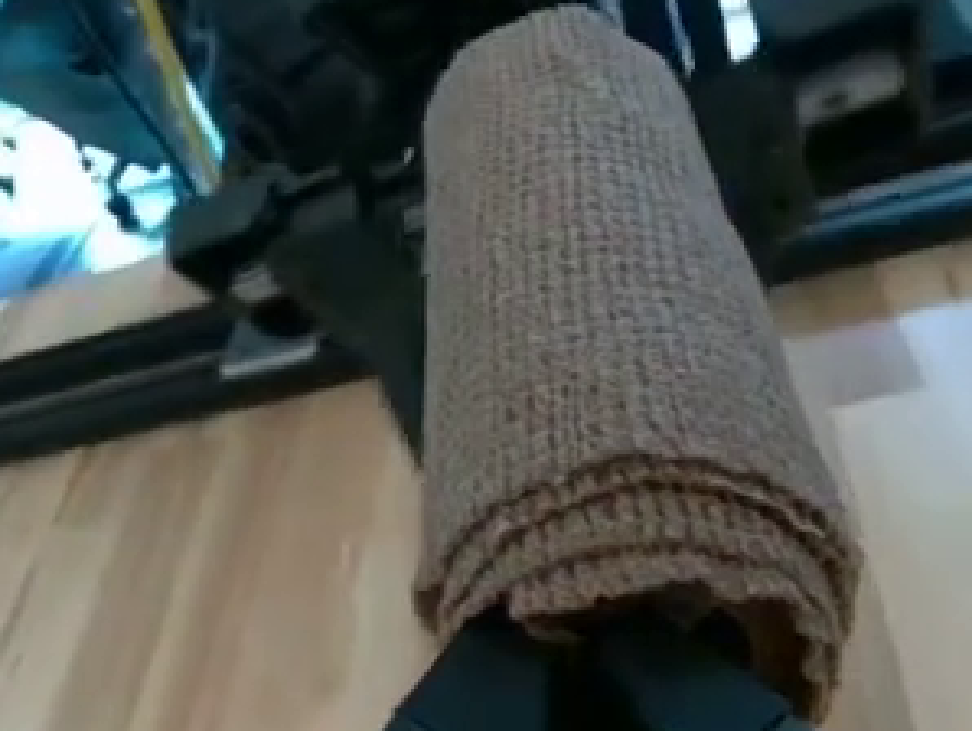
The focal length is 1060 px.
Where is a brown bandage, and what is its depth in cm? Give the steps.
Position in the image: (614, 350)
Edges: (427, 354), (789, 362)
Size in the image = sqrt((789 - 427)**2 + (362 - 354)**2) = 362 px
True size ~ 4.1 cm
Distance = focal length * true size / size in the image = 1060 * 4.1 / 362 = 12.0 cm
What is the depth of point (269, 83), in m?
0.387
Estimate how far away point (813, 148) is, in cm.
24.1
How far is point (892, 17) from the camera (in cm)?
22.9
